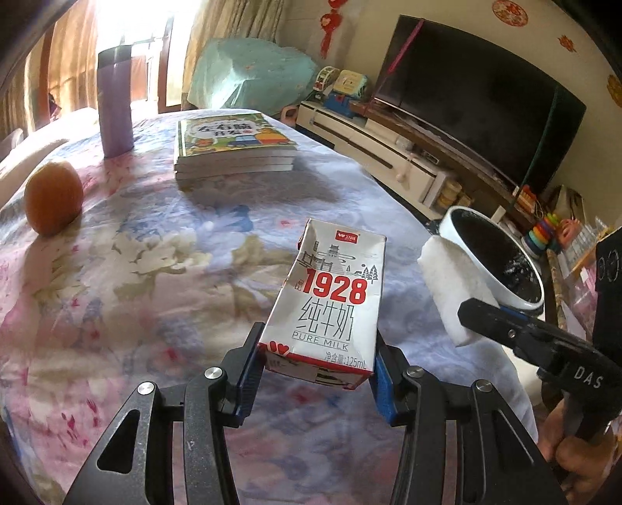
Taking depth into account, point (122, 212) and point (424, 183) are 1362 mm apart.
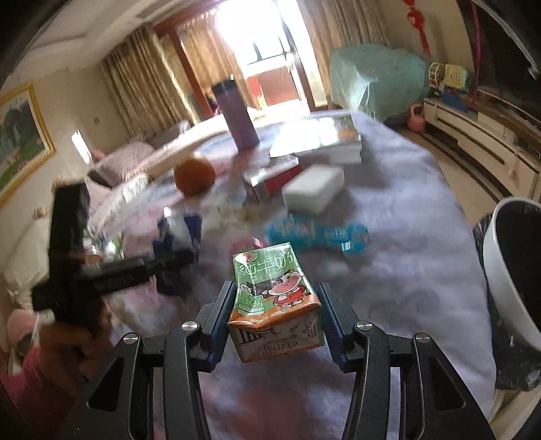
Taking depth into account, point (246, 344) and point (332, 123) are 452 mm apart.
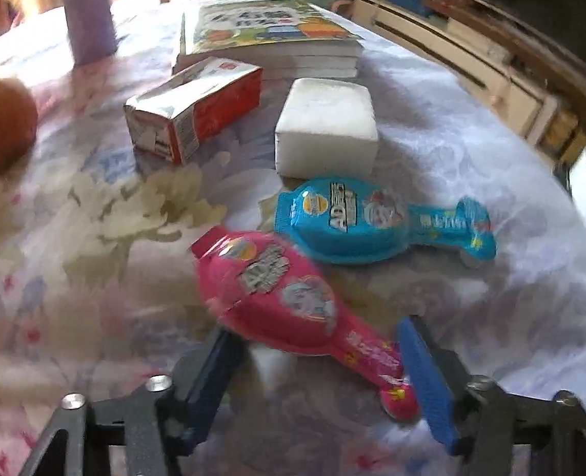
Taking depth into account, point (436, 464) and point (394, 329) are 65 mm apart.
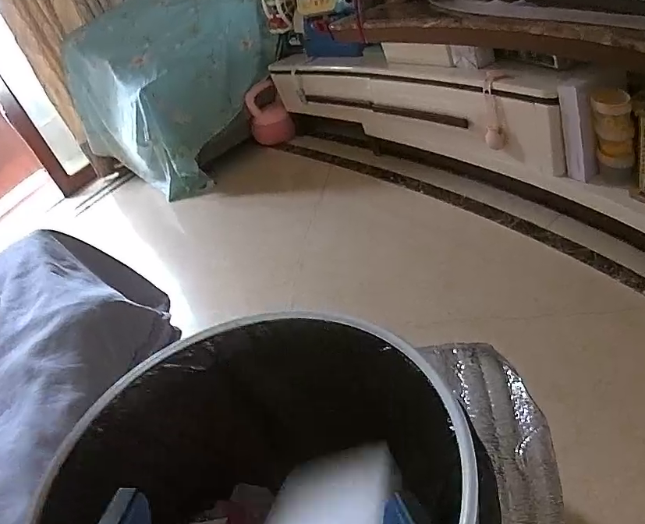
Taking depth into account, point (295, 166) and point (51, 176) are 1739 mm apart.
